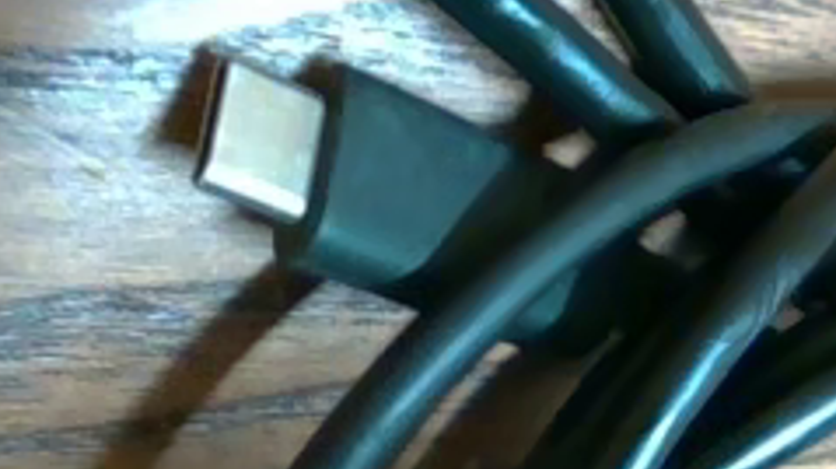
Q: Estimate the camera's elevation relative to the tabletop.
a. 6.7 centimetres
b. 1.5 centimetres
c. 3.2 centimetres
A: a
